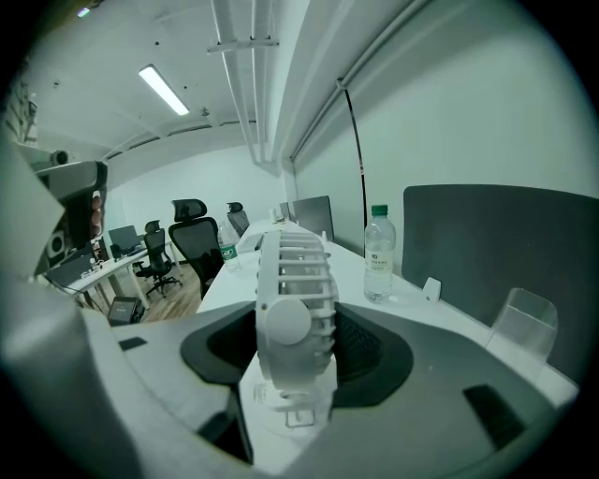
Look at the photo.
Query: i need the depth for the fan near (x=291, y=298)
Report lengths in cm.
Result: 7.1
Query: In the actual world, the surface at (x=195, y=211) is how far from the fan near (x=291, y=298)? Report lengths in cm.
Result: 130.3
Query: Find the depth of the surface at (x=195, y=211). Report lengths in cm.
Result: 102.4
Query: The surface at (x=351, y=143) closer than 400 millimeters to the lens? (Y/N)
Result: N.
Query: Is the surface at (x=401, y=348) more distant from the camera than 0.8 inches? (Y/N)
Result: Y.
